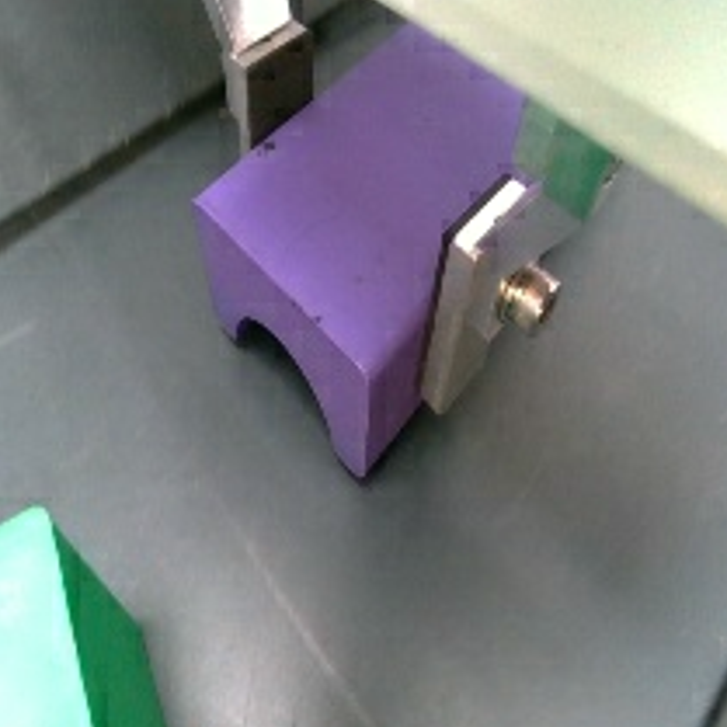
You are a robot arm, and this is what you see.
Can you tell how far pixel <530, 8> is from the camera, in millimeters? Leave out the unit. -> 65
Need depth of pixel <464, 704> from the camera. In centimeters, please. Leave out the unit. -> 12
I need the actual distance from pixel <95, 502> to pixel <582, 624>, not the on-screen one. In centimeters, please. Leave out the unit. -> 12
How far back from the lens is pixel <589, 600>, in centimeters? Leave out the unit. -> 13
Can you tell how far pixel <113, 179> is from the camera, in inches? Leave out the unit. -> 7
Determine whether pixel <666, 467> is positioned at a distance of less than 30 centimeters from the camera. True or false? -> True.
